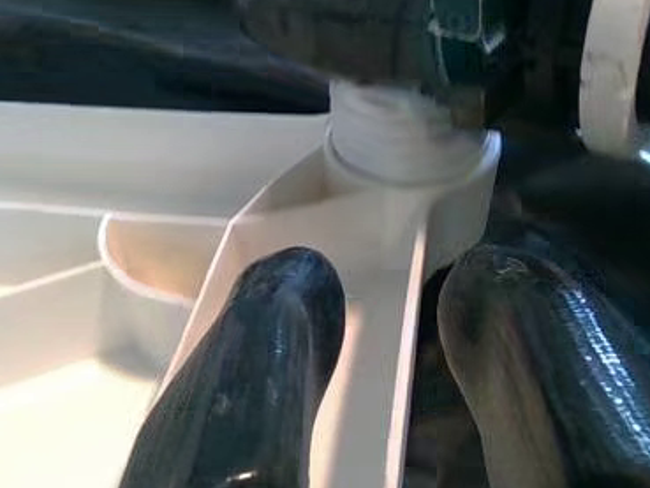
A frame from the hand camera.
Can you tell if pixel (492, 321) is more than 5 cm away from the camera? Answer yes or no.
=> Yes.
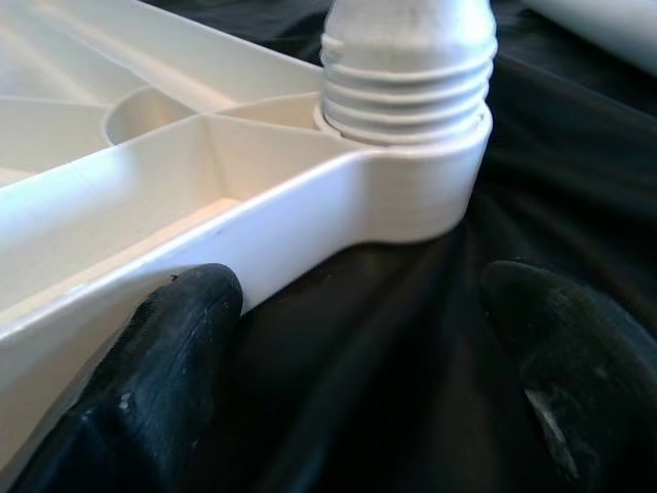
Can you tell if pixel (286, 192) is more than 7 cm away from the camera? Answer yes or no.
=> Yes.
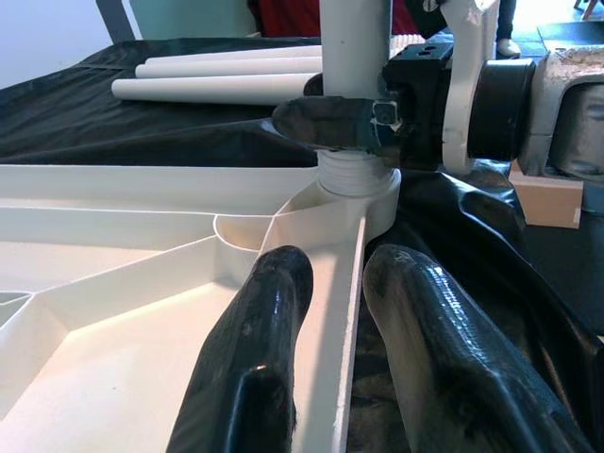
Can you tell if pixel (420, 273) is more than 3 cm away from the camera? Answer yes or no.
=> Yes.
